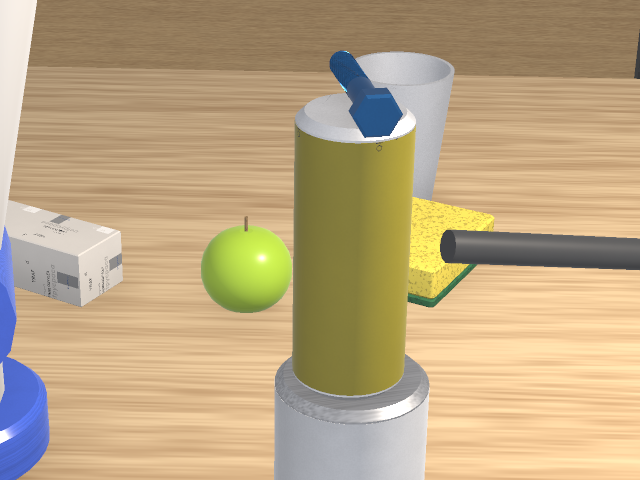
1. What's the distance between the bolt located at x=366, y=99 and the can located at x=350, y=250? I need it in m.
approx. 0.07 metres
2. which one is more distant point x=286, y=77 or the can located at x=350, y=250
point x=286, y=77
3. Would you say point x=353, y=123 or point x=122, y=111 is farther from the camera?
point x=122, y=111
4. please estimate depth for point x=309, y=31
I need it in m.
approx. 4.36 metres
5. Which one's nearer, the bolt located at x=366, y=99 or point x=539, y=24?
the bolt located at x=366, y=99
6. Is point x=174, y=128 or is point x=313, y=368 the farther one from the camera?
point x=174, y=128
